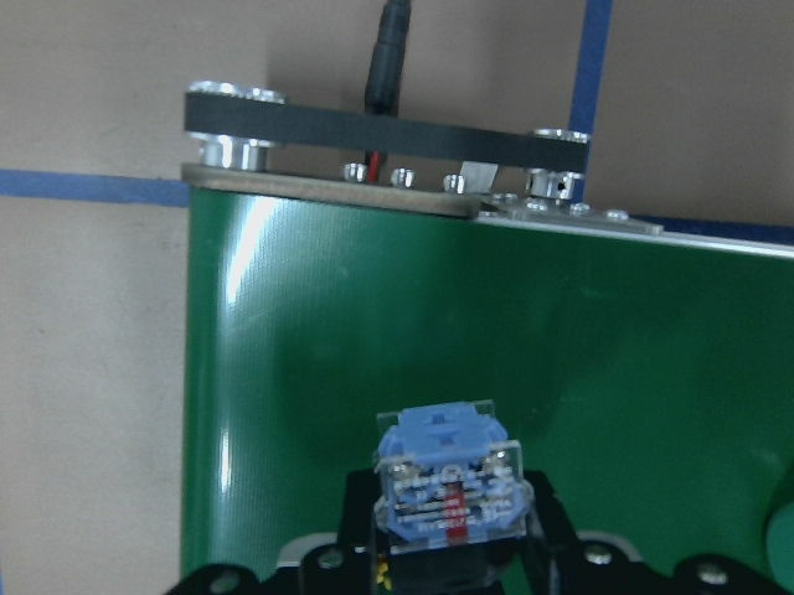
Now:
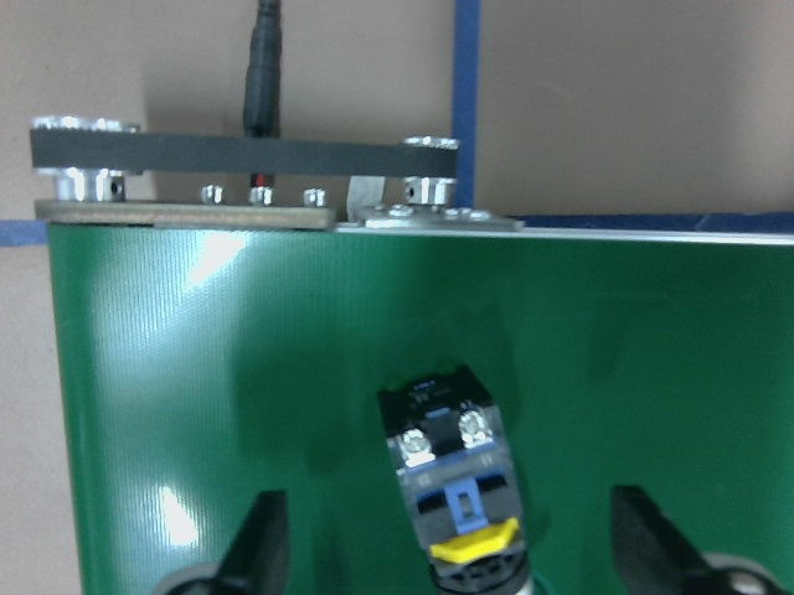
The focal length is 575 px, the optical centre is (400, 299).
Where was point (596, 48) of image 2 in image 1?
[725, 51]
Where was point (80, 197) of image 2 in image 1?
[226, 164]
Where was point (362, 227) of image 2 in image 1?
[504, 218]
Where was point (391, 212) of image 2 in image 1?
[528, 205]
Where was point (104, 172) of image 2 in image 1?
[253, 142]
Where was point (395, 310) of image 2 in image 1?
[523, 303]
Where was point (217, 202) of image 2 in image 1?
[361, 181]
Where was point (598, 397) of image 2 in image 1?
[711, 407]
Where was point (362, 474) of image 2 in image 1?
hidden
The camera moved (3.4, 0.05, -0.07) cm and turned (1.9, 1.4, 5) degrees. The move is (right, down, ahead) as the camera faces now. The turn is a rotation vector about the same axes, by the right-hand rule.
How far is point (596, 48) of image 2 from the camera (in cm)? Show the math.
In image 1: (725, 51)
Lens distortion: small
Without the rotation = (725, 51) rotated by (-1.9, -1.4, -5) degrees = (681, 50)
Shift in x = 681 − 596 = 85 px
Pixels from centre = 681 − 400 = 281 px
Depth = (focal length × move right − pixels from centre × move ahead) ÷ shift = (575 × 3.4 − 281 × (-0.07)) ÷ 85 = (1955 − (-19.67)) ÷ 85 = 1974.67 ÷ 85 = 23.2 cm
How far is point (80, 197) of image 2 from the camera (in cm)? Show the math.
In image 1: (226, 164)
Lens distortion: small
Without the rotation = (226, 164) rotated by (-1.9, -1.4, -5) degrees = (201, 199)
Shift in x = 201 − 80 = 121 px
Pixels from centre = 201 − 400 = -199 px
Depth = (focal length × move right − pixels from centre × move ahead) ÷ shift = (575 × 3.4 − (-199) × (-0.07)) ÷ 121 = (1955 − 13.93) ÷ 121 = 1941.07 ÷ 121 = 16.0 cm
